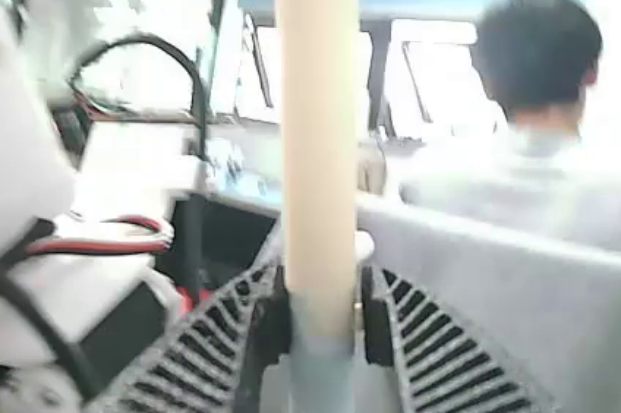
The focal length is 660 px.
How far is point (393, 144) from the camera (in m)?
2.26
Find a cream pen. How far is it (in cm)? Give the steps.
Position in the image: (314, 113)
Edge pixels: (283, 171), (356, 171)
Span in pixels = 356 − 283 = 73 px
Physical span ≈ 1.3 cm
Depth = focal length × physical span / span in pixels = 660 × 1.3 / 73 = 11.8 cm
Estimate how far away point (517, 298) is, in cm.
63.8
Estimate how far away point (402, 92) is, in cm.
236.4
